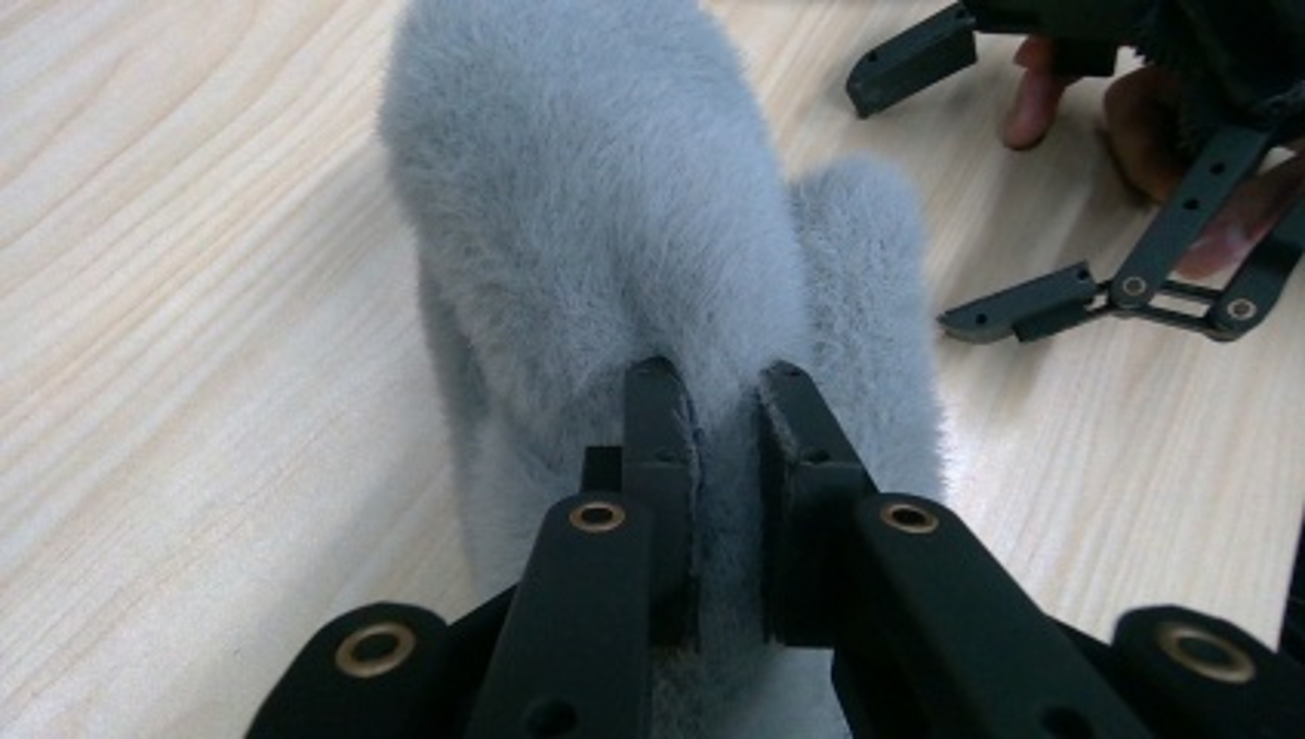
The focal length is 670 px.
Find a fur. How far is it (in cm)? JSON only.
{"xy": [623, 238], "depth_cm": 11.5}
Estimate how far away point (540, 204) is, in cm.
11.4
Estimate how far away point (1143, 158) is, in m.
0.225
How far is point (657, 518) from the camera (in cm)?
7.9
